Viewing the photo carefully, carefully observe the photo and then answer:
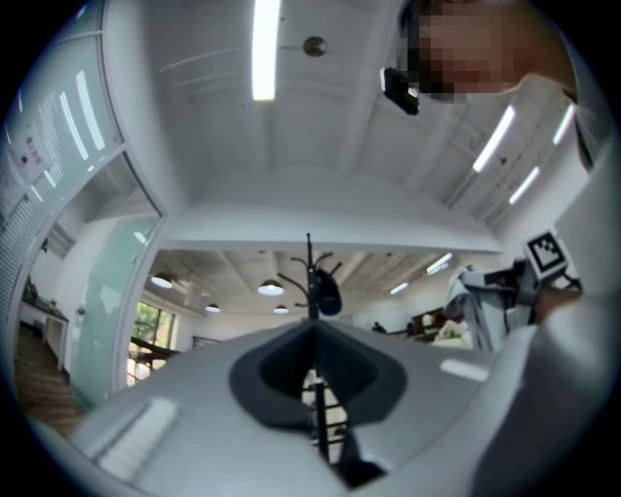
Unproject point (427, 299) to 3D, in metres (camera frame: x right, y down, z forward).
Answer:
(5.257, 2.298, 5.468)

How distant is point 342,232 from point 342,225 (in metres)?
0.120

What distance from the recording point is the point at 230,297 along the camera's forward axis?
239.07 inches

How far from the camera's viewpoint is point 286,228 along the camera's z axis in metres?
1.680

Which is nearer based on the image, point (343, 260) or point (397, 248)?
point (397, 248)

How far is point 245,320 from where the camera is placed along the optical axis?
225.07 inches

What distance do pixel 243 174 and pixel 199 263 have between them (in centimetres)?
373.7

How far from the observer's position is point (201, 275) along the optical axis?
4656mm

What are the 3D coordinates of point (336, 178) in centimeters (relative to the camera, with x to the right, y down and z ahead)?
(43.1, -127.0, 244.1)

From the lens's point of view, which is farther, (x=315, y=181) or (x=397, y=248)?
(x=315, y=181)

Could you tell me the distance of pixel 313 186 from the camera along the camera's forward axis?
7.299ft

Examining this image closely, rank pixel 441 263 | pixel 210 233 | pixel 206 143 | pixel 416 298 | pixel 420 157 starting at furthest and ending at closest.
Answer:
1. pixel 416 298
2. pixel 441 263
3. pixel 420 157
4. pixel 206 143
5. pixel 210 233

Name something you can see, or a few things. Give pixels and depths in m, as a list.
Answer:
- rack (310, 277): 0.800 m

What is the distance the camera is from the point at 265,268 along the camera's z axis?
5.026 metres

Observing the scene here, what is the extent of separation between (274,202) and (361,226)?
122.6cm

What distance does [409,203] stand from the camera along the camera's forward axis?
243.6 centimetres

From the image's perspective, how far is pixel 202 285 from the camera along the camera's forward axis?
15.213 ft

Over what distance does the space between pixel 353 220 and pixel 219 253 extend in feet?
11.992
